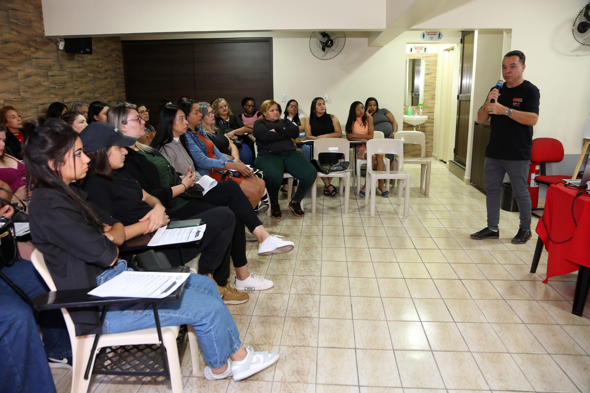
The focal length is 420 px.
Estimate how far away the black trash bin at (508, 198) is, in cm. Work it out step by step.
Opposite edges: (509, 182), (509, 211)
True size ≈ 29.6 cm
Size in pixels = 211 - 182 = 29 px
Depth = focal length * true size / size in pixels = 420 * 29.6 / 29 = 428.7 cm
